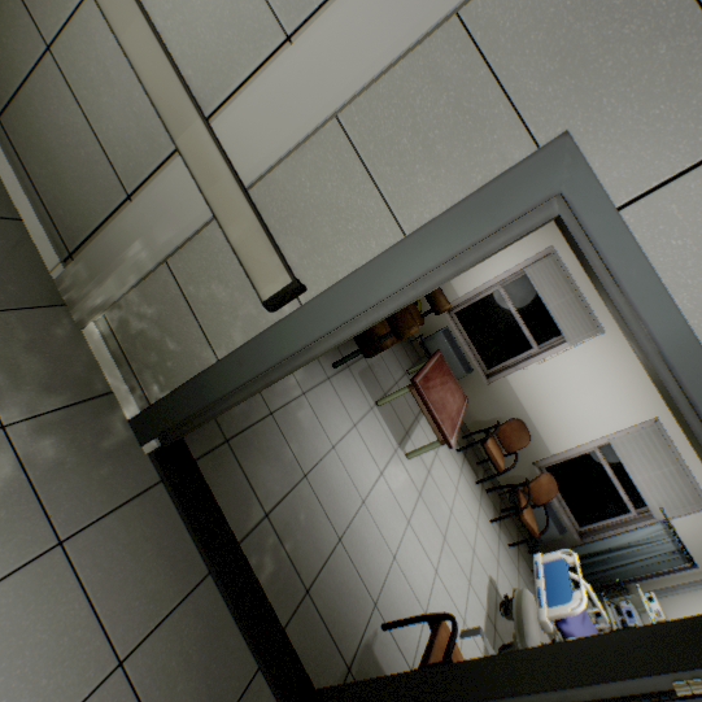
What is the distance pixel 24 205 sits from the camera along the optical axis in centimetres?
206

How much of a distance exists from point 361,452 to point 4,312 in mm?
2761

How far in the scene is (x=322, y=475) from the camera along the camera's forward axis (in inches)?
125

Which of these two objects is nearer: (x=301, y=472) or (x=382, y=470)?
(x=301, y=472)

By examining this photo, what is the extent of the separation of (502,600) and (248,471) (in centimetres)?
360

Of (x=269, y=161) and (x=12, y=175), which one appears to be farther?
(x=12, y=175)

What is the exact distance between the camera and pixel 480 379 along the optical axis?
638 centimetres

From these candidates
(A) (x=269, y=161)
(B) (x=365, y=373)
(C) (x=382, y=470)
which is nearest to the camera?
(A) (x=269, y=161)

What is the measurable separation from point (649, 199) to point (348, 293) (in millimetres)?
969

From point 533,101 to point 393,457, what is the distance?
3.55 meters

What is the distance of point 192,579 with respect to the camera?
2000 mm

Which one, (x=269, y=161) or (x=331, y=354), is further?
(x=331, y=354)

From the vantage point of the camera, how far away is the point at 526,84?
1219mm

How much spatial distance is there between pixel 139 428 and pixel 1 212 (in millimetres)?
1267

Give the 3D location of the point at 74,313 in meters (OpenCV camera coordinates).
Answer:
(-1.38, -0.19, 2.07)

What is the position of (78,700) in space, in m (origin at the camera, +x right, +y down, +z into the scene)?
(-0.92, 1.18, 1.49)

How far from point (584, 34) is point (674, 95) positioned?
0.30m

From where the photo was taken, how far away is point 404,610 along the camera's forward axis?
10.6 feet

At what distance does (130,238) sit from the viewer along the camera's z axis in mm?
1850

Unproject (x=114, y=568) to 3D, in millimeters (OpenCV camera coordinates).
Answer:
(-960, 881, 1751)

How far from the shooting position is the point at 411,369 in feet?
18.9

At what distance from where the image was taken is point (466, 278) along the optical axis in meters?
6.16

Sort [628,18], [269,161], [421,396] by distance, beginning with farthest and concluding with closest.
[421,396]
[269,161]
[628,18]
